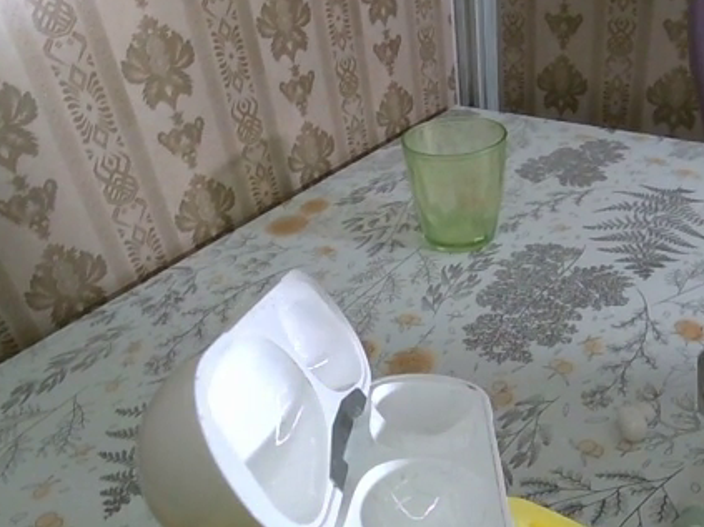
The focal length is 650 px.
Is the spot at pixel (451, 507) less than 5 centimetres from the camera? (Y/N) N
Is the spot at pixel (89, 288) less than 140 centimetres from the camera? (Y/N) Y
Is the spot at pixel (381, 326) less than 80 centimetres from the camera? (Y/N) Y
